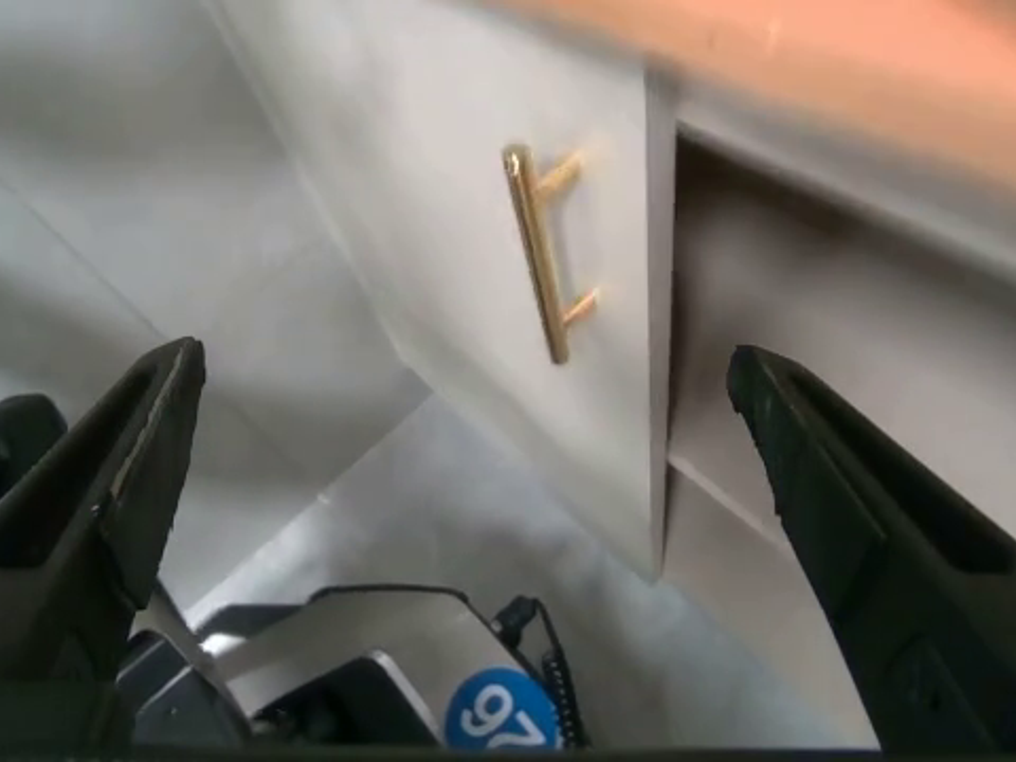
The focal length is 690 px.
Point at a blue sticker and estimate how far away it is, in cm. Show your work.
Pixel: (500, 710)
Opposite edges: (446, 710), (552, 707)
Span in pixels = √((552 - 446)² + (710 - 707)²) = 106 px
True span ≈ 9.4 cm
Depth = focal length × true span / span in pixels = 690 × 9.4 / 106 = 61.2 cm
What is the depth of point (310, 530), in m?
1.056
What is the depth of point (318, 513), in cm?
106.4
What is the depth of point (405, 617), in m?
0.668
